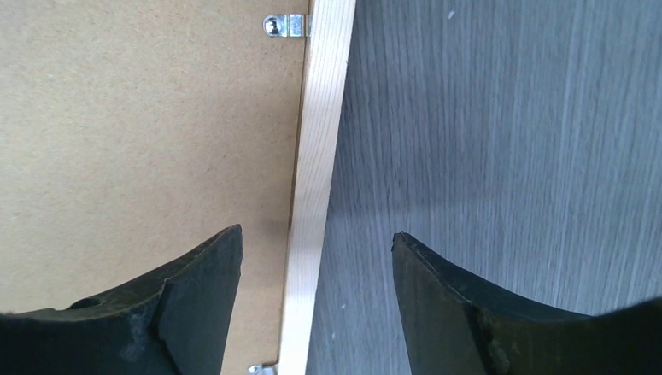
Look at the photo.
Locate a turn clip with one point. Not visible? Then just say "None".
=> (286, 25)
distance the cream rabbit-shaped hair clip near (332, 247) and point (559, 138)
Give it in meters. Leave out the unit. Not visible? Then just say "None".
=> None
